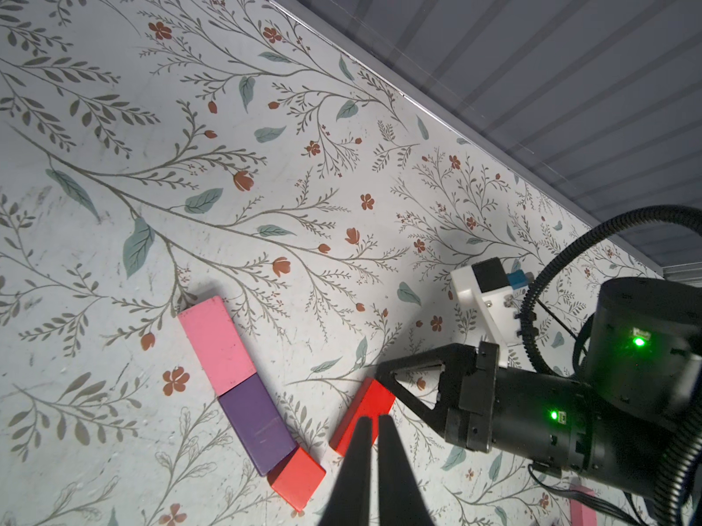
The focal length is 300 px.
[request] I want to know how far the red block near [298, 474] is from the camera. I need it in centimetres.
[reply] ~21.3 centimetres
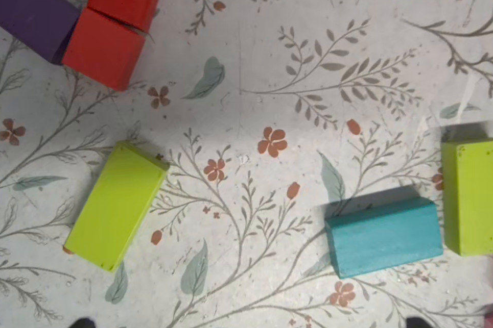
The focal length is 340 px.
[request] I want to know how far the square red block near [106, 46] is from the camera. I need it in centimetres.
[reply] ~17.3 centimetres
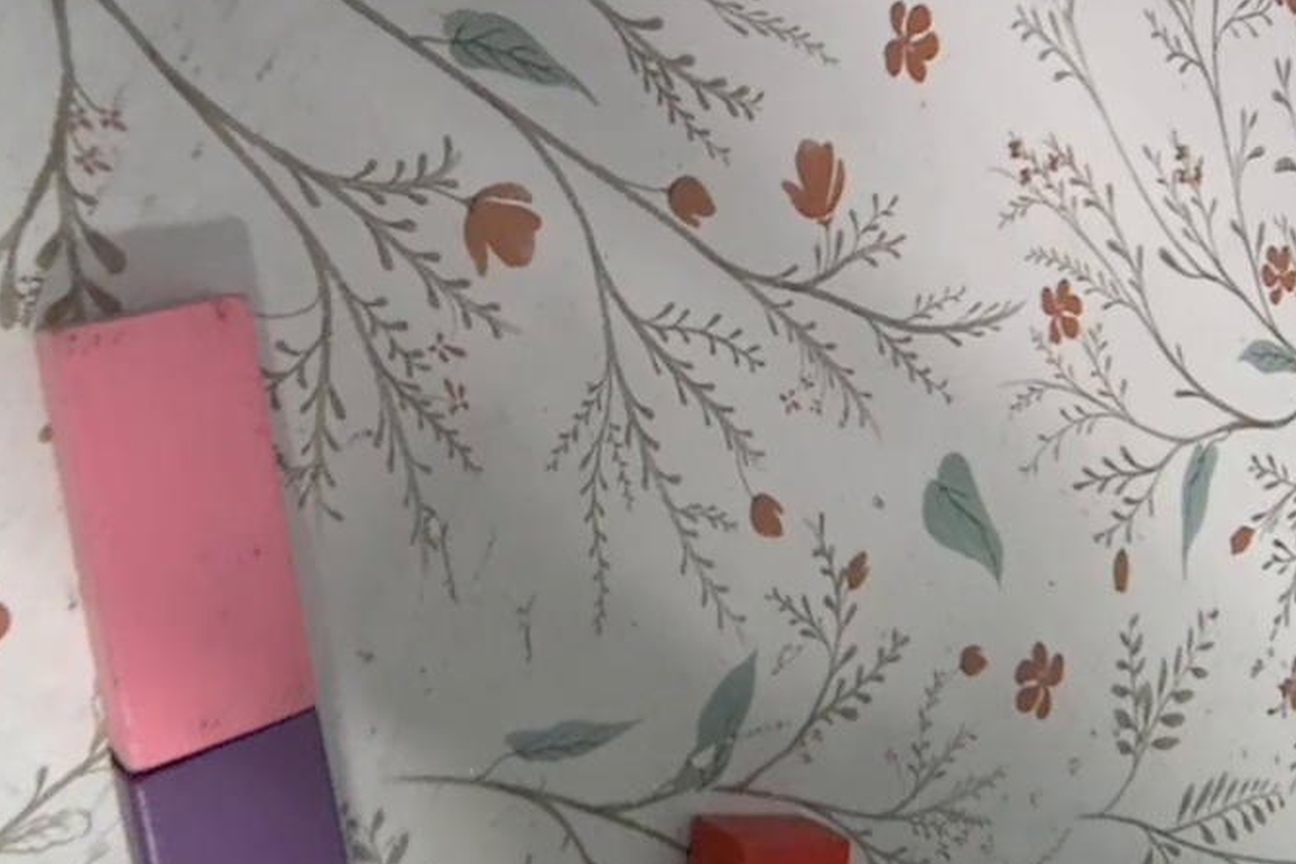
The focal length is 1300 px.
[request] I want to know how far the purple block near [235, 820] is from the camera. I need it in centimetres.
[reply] ~19.0 centimetres
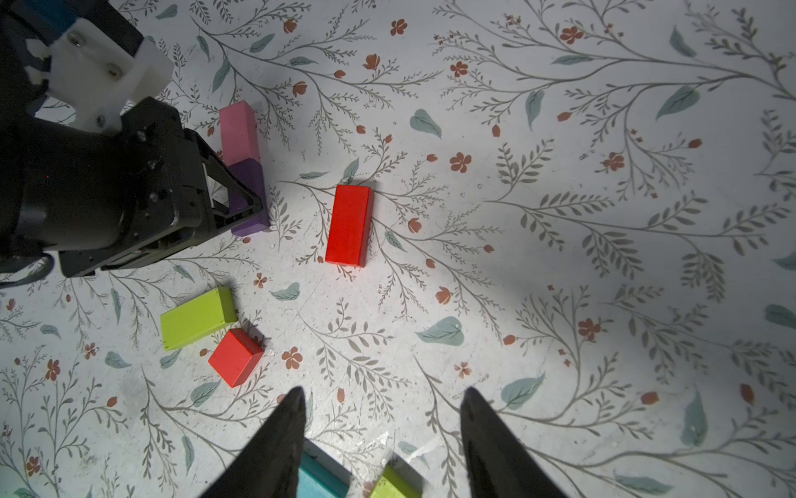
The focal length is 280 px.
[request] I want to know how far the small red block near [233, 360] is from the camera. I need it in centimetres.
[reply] ~21.9 centimetres
